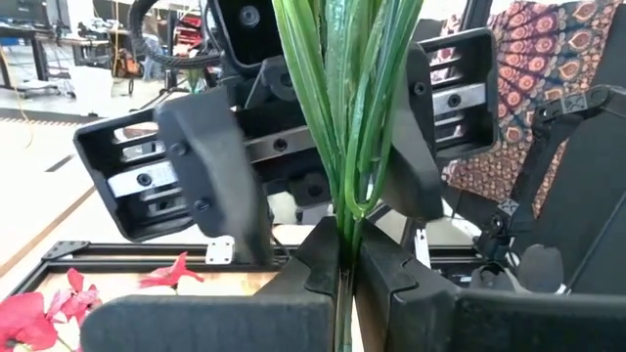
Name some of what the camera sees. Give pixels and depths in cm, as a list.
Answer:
- green stalks [342, 109]: 8.8 cm

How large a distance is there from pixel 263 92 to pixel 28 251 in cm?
79.1

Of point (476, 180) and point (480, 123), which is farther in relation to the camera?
point (476, 180)

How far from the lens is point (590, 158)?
1.91 m

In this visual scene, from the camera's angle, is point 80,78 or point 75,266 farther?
point 80,78

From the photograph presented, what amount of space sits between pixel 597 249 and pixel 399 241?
176.6 centimetres

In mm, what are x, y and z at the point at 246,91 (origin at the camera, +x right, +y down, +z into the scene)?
(-33, -42, 154)

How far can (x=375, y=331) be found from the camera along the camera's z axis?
68 millimetres

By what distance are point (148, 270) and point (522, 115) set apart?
2.61m

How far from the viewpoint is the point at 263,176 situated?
0.499 feet

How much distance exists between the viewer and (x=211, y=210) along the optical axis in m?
0.13

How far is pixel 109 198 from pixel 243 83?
0.08m

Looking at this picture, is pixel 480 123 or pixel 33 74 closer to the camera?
pixel 480 123

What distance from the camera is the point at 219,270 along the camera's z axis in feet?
2.14

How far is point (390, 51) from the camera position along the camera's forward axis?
0.270 feet

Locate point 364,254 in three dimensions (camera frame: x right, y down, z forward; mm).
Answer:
(12, 19, 79)

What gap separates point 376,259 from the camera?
7.3cm

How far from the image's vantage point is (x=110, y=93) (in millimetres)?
4123
